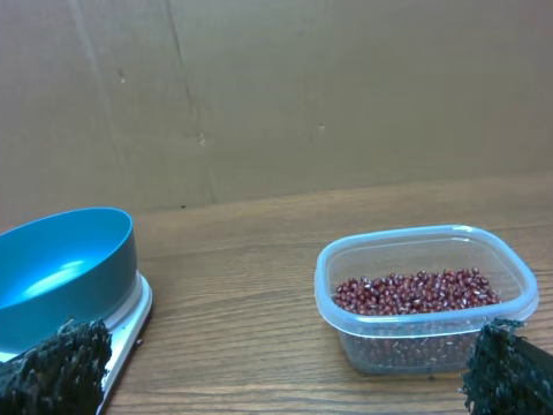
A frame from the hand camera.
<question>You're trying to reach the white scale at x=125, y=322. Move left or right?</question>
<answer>Left.</answer>
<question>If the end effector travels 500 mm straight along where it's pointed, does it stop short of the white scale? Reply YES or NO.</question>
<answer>NO.</answer>
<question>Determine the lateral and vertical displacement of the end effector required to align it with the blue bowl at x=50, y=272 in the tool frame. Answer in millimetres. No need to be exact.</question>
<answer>Left: 270 mm; down: 166 mm.</answer>
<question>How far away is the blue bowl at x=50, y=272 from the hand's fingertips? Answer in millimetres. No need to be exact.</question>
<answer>About 415 mm.</answer>
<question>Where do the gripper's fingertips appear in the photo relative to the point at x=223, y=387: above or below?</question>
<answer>Above.</answer>
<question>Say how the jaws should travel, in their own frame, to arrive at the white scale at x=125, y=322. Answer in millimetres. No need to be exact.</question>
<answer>Left: 165 mm; down: 181 mm; forward: 207 mm.</answer>
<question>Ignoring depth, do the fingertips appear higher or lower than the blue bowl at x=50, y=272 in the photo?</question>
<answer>Lower.</answer>
